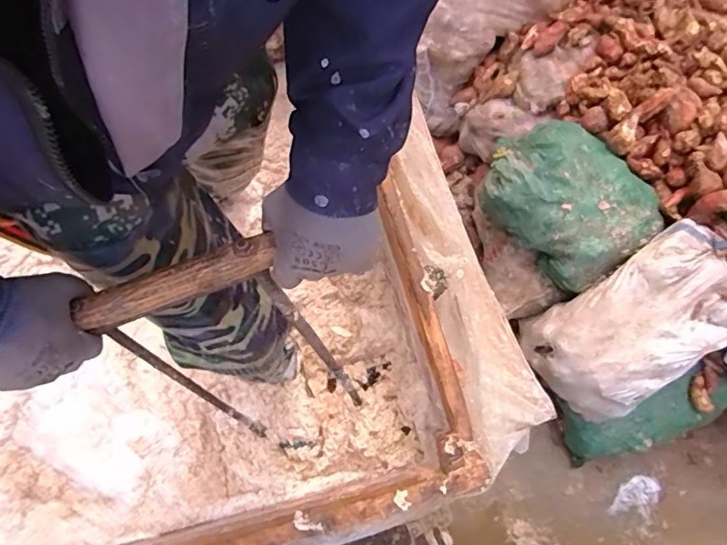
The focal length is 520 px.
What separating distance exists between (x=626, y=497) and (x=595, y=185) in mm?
1305

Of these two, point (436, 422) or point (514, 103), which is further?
point (514, 103)

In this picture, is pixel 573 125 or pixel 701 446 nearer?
pixel 573 125

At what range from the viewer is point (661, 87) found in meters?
1.889

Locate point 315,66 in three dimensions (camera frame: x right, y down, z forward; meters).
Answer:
(-0.034, -0.147, 0.375)

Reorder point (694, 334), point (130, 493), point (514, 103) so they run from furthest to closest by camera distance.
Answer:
point (514, 103) > point (694, 334) > point (130, 493)

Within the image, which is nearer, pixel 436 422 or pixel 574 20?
pixel 436 422

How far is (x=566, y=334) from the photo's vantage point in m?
1.779

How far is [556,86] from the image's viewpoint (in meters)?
1.987

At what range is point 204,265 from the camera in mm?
468

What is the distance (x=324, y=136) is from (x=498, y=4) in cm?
207.6

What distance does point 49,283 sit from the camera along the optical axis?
44.6 centimetres

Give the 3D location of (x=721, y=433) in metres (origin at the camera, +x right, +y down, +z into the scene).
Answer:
(1.496, 0.672, 2.192)

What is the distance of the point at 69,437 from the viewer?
104.2cm

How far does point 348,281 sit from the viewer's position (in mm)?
1183

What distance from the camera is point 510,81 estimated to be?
208.4cm

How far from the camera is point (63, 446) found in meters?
1.041

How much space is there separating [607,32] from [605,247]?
3.068 ft

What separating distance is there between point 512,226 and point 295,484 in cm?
119.2

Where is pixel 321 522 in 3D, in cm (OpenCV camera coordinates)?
(-6.5, 38.3, 79.5)

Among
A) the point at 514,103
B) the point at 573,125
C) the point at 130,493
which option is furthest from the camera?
the point at 514,103

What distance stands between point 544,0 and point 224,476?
2.104 metres

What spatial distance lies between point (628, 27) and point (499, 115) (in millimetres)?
594
